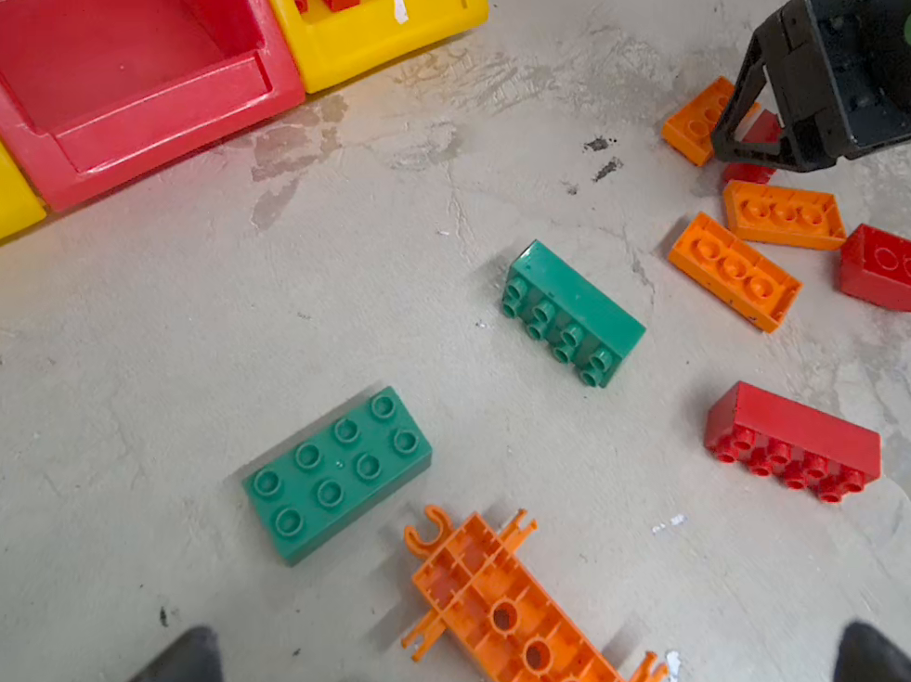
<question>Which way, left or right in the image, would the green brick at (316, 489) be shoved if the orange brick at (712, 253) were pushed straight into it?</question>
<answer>left</answer>
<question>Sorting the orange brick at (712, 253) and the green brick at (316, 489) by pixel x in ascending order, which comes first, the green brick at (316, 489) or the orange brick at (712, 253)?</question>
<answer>the green brick</answer>
